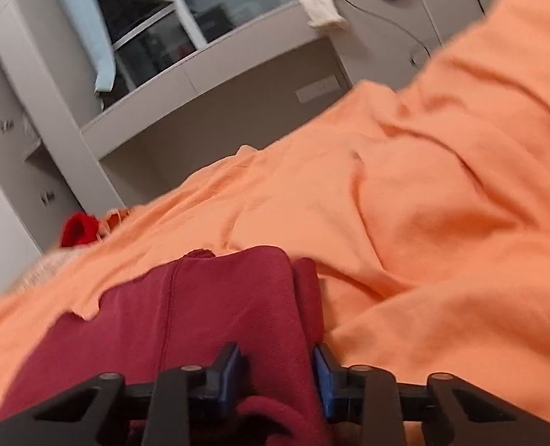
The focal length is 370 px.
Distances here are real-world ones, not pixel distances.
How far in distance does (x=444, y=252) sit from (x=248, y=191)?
30.9 centimetres

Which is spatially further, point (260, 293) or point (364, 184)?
point (364, 184)

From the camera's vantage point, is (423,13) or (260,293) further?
(423,13)

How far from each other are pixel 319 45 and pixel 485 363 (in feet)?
6.865

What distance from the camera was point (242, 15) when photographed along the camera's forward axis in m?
2.179

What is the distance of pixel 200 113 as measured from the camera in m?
2.151

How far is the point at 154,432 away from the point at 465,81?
37.9 centimetres

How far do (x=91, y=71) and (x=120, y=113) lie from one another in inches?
23.39

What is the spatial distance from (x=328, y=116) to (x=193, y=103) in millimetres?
1779

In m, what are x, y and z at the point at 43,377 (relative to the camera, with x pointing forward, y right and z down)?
(0.170, -0.133, 0.084)

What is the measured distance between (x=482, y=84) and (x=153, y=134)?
2201mm

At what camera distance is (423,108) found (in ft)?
1.134

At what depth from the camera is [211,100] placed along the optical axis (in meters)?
2.115

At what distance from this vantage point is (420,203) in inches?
8.56

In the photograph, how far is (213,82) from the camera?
5.298ft

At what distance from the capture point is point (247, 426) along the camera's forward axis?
0.331ft

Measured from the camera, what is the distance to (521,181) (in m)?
0.189

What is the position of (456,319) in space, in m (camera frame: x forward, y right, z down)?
(0.134, 0.073, 0.037)

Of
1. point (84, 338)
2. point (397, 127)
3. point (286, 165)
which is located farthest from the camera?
point (286, 165)

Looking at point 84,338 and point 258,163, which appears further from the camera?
point 258,163

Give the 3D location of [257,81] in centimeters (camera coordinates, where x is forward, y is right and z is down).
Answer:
(204.6, -9.8, -81.6)

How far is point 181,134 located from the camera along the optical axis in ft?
7.257

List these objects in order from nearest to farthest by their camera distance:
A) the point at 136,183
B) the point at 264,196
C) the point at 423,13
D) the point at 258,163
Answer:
the point at 264,196, the point at 258,163, the point at 423,13, the point at 136,183
